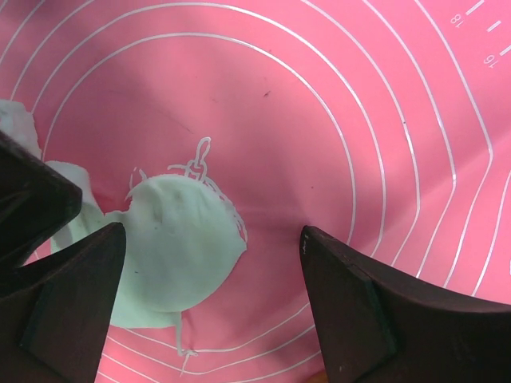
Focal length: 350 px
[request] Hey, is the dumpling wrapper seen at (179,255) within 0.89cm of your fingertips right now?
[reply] no
